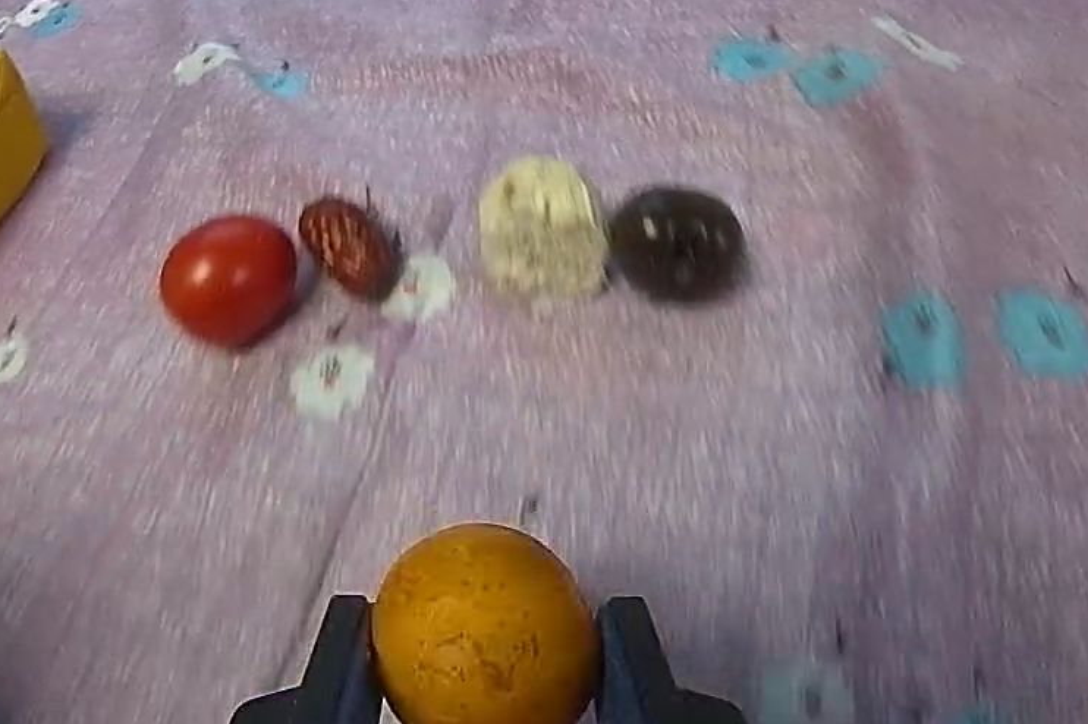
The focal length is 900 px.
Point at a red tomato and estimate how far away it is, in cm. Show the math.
Pixel: (228, 280)
Edges: (180, 324), (284, 230)
Size in the image = sqrt((284 - 180)^2 + (324 - 230)^2) = 140 px
Real size: about 3.1 cm
Distance = focal length * real size / size in the image = 900 * 3.1 / 140 = 19.9 cm
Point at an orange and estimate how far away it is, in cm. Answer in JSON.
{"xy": [480, 625], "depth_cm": 10.2}
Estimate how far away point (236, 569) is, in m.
0.17
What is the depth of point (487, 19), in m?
0.26
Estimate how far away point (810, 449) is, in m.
0.16
